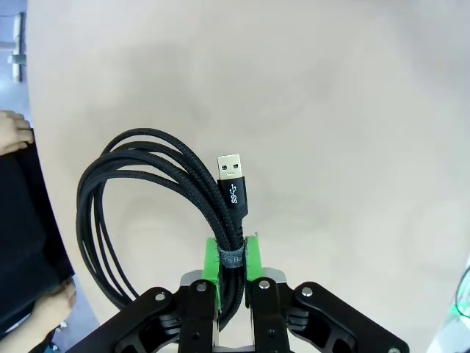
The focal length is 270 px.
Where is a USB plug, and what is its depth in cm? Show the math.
Pixel: (231, 181)
Endpoints: (226, 156), (241, 224)
Span in the image = sqrt((241 - 226)^2 + (224 - 156)^2) = 70 px
True span: about 3.6 cm
Depth = focal length * true span / span in the image = 270 * 3.6 / 70 = 13.9 cm
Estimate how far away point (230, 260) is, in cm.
13.2
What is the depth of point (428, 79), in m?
0.21
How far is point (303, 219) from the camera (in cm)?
27.6
